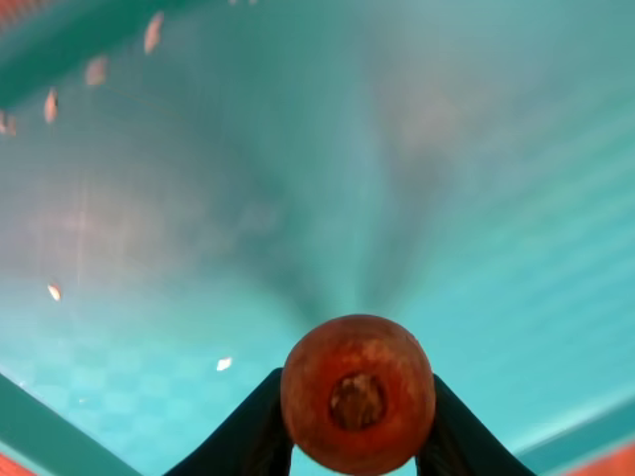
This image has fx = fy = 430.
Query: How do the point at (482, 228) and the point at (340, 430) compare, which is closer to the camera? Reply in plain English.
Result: That would be the point at (340, 430).
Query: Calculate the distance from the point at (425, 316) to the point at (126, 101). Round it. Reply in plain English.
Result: That's roughly 14 centimetres.
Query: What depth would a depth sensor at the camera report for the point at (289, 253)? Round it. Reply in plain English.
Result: About 17 centimetres.
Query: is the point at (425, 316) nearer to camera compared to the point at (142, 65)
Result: no
